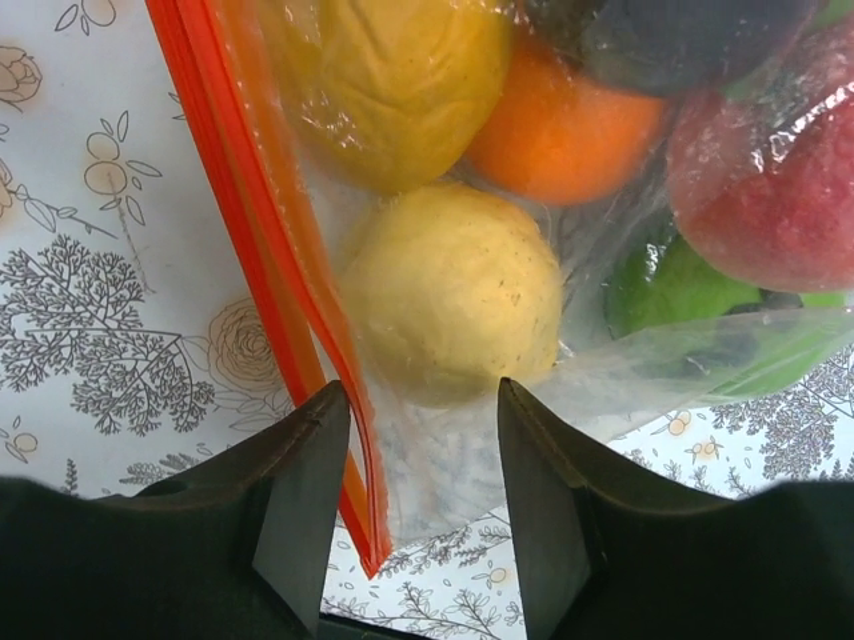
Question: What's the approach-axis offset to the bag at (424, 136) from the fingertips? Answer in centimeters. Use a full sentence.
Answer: Looking down the gripper's axis, the fingertips are behind the bag at (424, 136) by 3.6 cm.

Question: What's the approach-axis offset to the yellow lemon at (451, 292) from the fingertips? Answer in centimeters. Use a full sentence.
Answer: Looking down the gripper's axis, the fingertips are behind the yellow lemon at (451, 292) by 1.9 cm.

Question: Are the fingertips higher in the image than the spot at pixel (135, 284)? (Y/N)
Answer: N.

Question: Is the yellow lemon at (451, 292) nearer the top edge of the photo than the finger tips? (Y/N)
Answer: Y.

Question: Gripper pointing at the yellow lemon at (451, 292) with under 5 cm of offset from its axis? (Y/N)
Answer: Y

